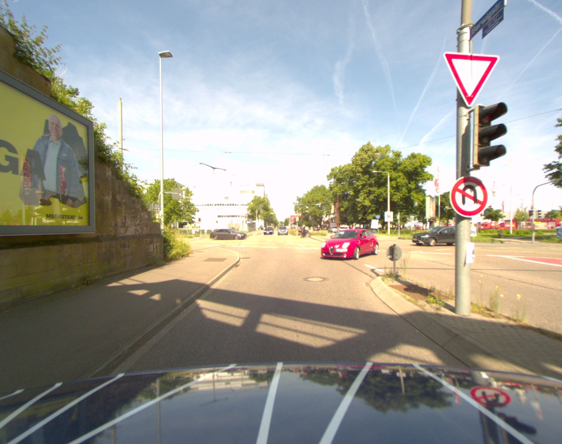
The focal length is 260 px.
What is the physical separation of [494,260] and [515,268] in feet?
8.32

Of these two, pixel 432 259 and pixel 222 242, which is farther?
pixel 222 242

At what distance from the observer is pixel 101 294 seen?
630 centimetres

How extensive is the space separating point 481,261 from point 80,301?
1510 cm

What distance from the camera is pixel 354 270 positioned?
9.86 meters

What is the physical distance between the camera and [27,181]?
505 centimetres

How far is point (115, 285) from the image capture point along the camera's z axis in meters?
7.31

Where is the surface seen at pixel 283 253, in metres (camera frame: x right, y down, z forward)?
(0.18, 1.98, 16.17)

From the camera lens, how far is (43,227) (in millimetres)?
5335

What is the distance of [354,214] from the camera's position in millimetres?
69864

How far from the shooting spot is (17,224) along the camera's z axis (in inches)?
190

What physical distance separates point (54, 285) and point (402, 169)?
209 feet

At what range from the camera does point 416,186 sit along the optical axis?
191 feet

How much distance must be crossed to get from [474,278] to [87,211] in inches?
439

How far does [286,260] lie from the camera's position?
13328 mm

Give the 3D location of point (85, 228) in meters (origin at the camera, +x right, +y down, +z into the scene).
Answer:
(-4.73, 0.16, 6.41)

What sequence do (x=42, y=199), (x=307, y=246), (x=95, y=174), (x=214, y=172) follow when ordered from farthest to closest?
(x=214, y=172) → (x=307, y=246) → (x=95, y=174) → (x=42, y=199)

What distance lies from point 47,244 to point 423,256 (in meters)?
15.1

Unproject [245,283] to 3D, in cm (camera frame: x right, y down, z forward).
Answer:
(-107, 188, 794)

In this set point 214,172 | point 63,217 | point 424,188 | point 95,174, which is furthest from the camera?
point 424,188

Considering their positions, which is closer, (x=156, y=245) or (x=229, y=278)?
(x=229, y=278)

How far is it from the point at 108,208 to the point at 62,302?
302 cm

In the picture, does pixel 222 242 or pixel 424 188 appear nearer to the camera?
pixel 222 242
